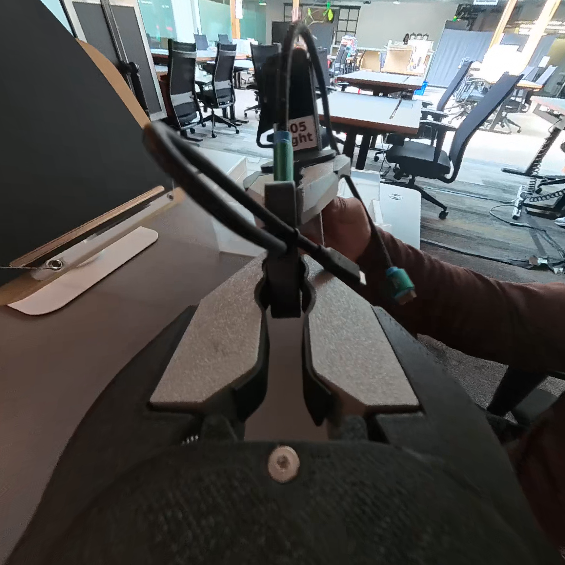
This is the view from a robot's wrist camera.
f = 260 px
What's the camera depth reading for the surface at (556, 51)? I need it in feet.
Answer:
Roughly 14.8 ft.
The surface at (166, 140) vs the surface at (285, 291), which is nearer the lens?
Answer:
The surface at (166, 140).
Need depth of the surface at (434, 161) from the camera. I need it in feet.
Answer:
Roughly 6.0 ft.
